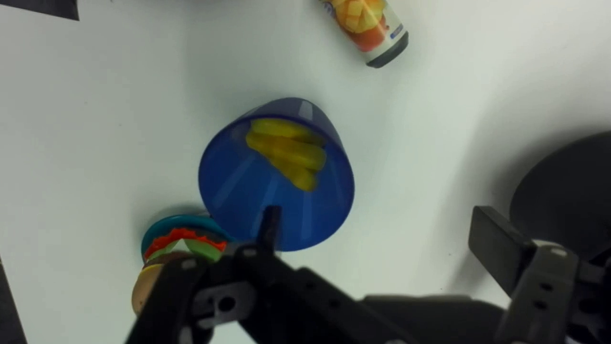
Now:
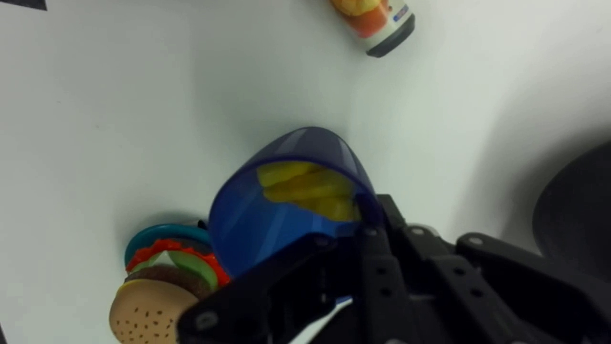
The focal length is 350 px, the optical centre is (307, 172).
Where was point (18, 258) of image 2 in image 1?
[38, 247]
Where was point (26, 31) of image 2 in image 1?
[56, 39]
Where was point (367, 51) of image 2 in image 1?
[367, 63]
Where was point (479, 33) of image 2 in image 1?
[464, 47]
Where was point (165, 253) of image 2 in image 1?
[181, 241]
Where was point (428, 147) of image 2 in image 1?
[419, 146]
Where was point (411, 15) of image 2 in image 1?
[405, 33]
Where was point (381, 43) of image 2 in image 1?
[379, 57]
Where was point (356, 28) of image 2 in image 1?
[358, 43]
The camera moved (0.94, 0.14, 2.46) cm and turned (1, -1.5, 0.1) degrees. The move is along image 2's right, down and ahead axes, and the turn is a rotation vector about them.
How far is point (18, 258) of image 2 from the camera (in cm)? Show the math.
In image 1: (38, 247)
Lens distortion: small
Without the rotation = (38, 247) rotated by (-1, 1.5, -0.1) degrees = (51, 252)
Shift in x = 51 - 18 = 33 px
Pixels from centre = 51 - 307 = -256 px
Depth = (focal length * move right - pixels from centre * move ahead) / shift = (350 * 0.94 - (-256) * 2.46) / 33 = (329 - (-629.76)) / 33 = 958.76 / 33 = 29.1 cm
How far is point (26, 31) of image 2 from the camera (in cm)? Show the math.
In image 1: (56, 39)
Lens distortion: small
Without the rotation = (56, 39) rotated by (-1, 1.5, -0.1) degrees = (71, 49)
Shift in x = 71 - 26 = 45 px
Pixels from centre = 71 - 307 = -236 px
Depth = (focal length * move right - pixels from centre * move ahead) / shift = (350 * 0.94 - (-236) * 2.46) / 45 = (329 - (-580.56)) / 45 = 909.56 / 45 = 20.2 cm
